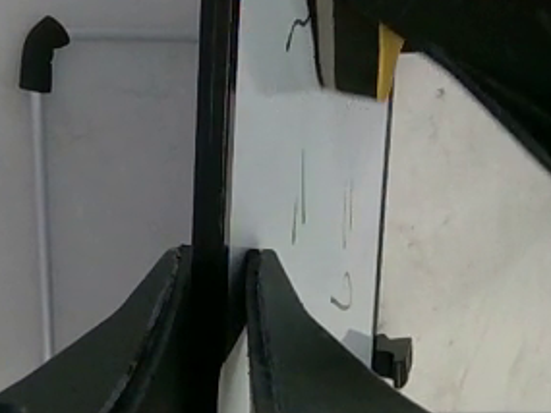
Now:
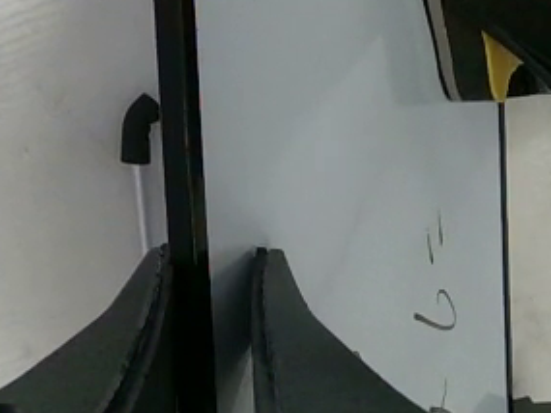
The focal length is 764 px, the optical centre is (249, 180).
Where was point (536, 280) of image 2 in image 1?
[418, 210]
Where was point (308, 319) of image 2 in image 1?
on the gripper
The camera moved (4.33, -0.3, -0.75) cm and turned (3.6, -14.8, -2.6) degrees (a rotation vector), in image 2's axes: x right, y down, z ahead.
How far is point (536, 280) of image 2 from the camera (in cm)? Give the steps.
In image 1: (418, 210)
Lens distortion: small
Without the rotation = (418, 210) rotated by (-3.6, 14.8, 2.6) degrees = (641, 277)
Disparity in x = 641 − 536 = 105 px
Pixels from centre = 641 − 249 = 392 px
Depth = (focal length × move right − pixels from centre × move ahead) / disparity = (764 × 4.33 − 392 × (-0.75)) / 105 = (3308.12 − (-294)) / 105 = 3602.12 / 105 = 34.3 cm
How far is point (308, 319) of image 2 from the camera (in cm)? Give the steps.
In image 1: it moves with the camera, so can't triangulate
Depth by eye ≈ 10.5 cm
